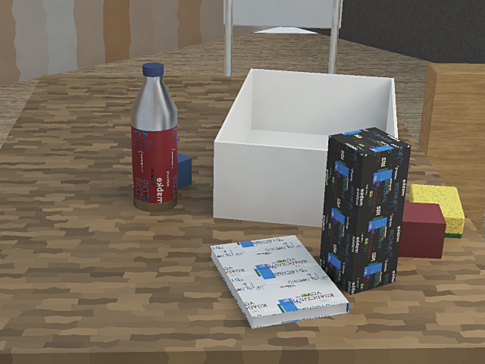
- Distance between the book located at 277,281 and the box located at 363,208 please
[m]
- 0.142 m.
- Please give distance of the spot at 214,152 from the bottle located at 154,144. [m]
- 0.089 m.
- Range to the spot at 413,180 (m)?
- 1.364 m.
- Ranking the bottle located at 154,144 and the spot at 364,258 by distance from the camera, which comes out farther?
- The bottle located at 154,144.
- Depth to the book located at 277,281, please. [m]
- 1.025 m.
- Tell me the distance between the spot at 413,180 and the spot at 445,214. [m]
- 0.200 m.
